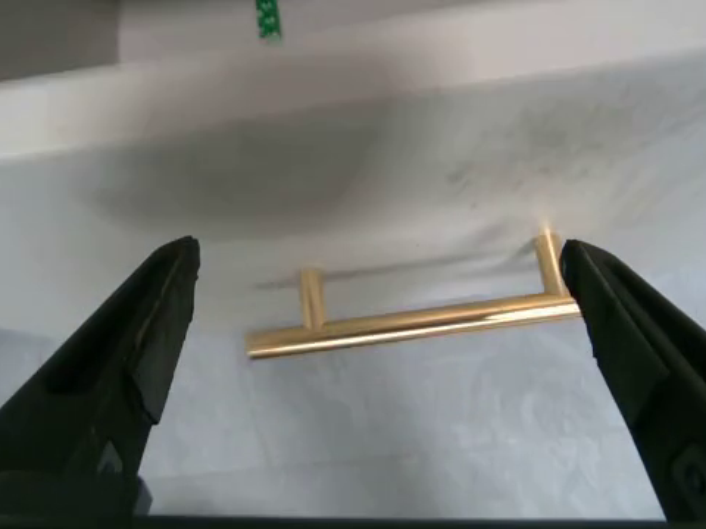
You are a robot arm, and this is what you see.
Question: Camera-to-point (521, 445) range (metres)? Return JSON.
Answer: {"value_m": 0.533}

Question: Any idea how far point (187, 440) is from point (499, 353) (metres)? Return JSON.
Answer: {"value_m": 0.380}

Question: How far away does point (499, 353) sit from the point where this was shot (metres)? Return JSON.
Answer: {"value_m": 0.549}

